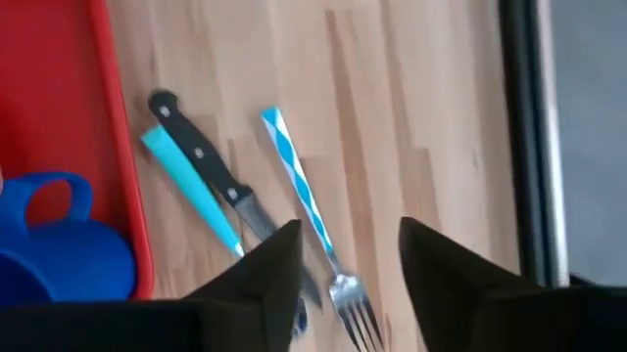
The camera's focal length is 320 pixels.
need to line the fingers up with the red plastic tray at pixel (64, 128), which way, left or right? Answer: left
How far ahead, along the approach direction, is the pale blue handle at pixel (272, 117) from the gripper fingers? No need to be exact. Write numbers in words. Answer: fourteen centimetres
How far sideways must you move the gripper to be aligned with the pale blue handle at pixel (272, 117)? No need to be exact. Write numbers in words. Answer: left by five centimetres
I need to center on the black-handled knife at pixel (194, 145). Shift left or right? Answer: left
